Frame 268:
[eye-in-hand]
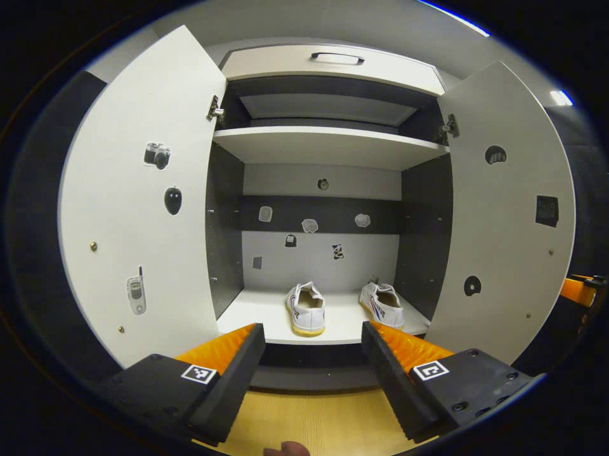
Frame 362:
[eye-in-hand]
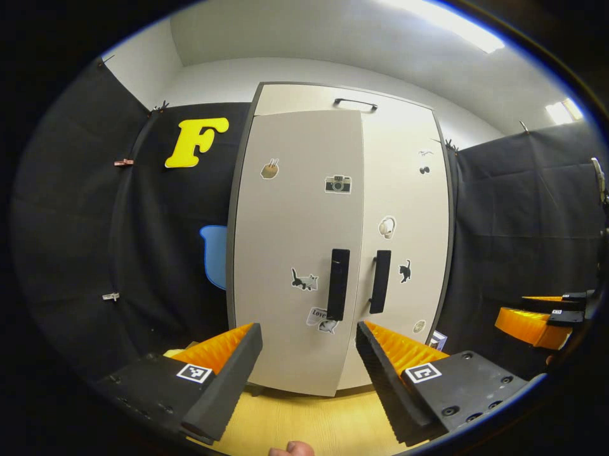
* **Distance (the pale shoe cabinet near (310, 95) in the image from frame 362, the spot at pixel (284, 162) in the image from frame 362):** 285 millimetres
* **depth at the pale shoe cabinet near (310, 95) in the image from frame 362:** 451 millimetres
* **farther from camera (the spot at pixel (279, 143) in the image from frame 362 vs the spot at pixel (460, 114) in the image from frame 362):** The spot at pixel (460, 114) in the image from frame 362
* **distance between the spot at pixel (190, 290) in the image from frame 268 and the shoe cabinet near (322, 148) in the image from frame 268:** 425 millimetres
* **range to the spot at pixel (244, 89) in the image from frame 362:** 894 millimetres
